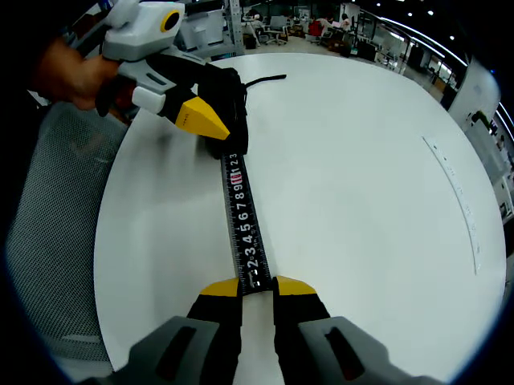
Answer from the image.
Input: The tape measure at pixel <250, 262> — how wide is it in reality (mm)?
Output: The tape measure at pixel <250, 262>: about 23 mm.
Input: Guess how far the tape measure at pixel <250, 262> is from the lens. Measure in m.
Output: Somewhere near 0.115 m.
